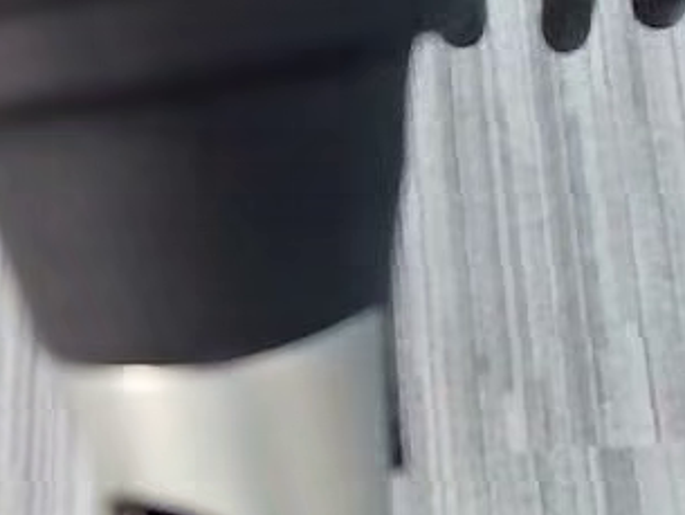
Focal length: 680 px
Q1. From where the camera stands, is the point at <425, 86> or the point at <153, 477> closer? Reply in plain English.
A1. The point at <153, 477> is in front.

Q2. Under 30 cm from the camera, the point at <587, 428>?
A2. nope

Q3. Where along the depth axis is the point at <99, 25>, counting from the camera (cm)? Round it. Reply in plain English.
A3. It's roughly 6 cm from the lens.

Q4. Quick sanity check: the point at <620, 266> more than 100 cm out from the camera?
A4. nope

